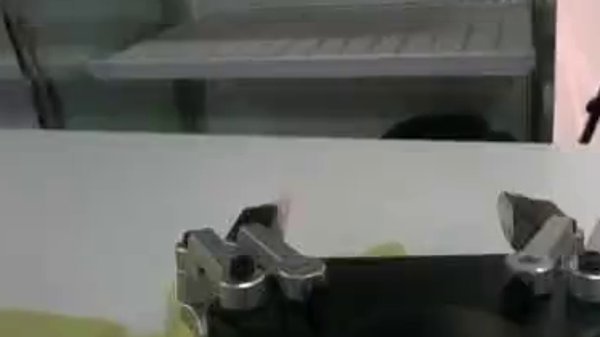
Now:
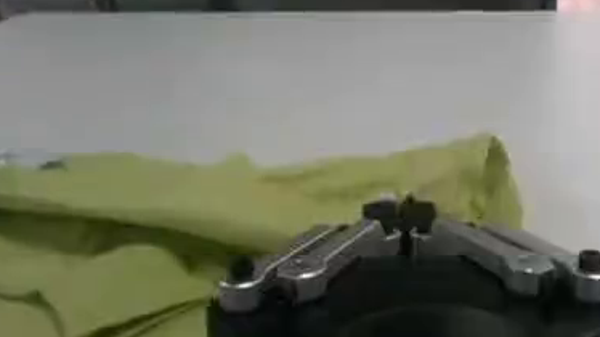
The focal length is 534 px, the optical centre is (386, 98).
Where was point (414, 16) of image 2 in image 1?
[384, 148]
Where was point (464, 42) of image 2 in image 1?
[447, 201]
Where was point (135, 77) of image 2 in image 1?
[0, 257]
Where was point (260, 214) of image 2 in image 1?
out of view
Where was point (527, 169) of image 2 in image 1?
out of view
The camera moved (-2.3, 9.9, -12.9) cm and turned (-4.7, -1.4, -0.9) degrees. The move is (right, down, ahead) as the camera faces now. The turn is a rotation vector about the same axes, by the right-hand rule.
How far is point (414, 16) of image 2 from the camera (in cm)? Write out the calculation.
In image 1: (384, 148)
Lens distortion: small
Corrected for the turn = (384, 148) rotated by (4.7, 1.4, 0.9) degrees = (397, 104)
Disparity in y = 104 − 16 = 88 px
Pixels from centre = 104 − 98 = 6 px
Depth = (focal length × move down − pixels from centre × move ahead) / disparity = (534 × 9.9 − 6 × (-12.9)) / 88 = (5286.6 − (-77.4)) / 88 = 5364 / 88 = 61.0 cm
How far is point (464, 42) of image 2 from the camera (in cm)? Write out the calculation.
In image 1: (447, 201)
Lens distortion: small
Corrected for the turn = (447, 201) rotated by (4.7, 1.4, 0.9) degrees = (458, 157)
Disparity in y = 157 − 42 = 115 px
Pixels from centre = 157 − 98 = 59 px
Depth = (focal length × move down − pixels from centre × move ahead) / disparity = (534 × 9.9 − 59 × (-12.9)) / 115 = (5286.6 − (-761.1)) / 115 = 6047.7 / 115 = 52.6 cm
